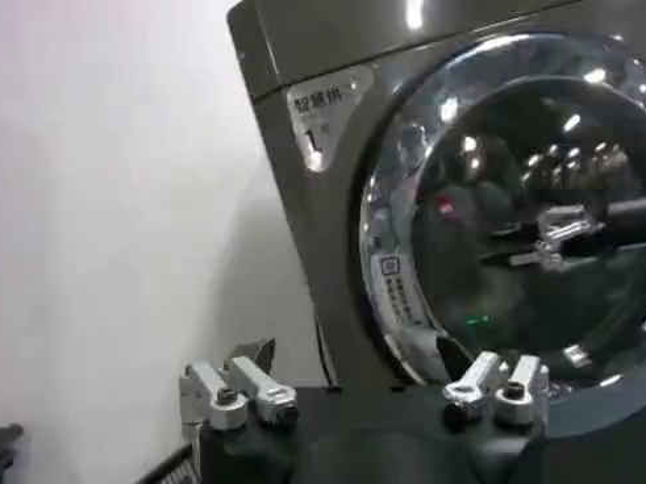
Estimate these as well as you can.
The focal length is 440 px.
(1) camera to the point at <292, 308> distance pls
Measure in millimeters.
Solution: around 1270 millimetres
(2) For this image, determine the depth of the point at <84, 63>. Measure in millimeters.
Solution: around 1276 millimetres
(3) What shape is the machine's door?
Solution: The machine's door is round.
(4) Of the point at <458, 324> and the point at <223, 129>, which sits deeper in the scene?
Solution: the point at <223, 129>
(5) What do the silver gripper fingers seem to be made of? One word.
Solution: Metal
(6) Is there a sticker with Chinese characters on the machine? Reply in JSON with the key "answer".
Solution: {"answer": "yes"}
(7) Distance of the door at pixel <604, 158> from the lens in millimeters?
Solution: around 571 millimetres
